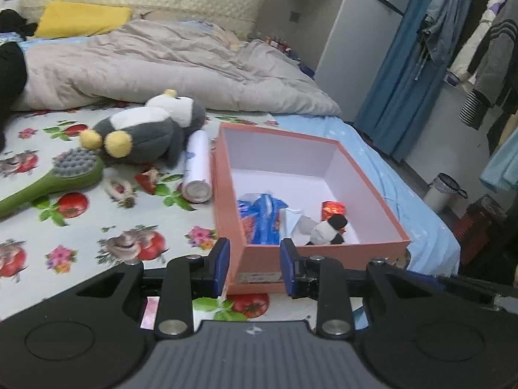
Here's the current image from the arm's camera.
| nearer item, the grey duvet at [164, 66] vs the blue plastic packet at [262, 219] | the blue plastic packet |
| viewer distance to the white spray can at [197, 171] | 54 centimeters |
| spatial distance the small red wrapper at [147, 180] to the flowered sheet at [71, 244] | 20 centimeters |
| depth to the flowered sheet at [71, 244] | 37 centimeters |
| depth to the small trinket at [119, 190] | 50 centimeters |
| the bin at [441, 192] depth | 181 centimeters |
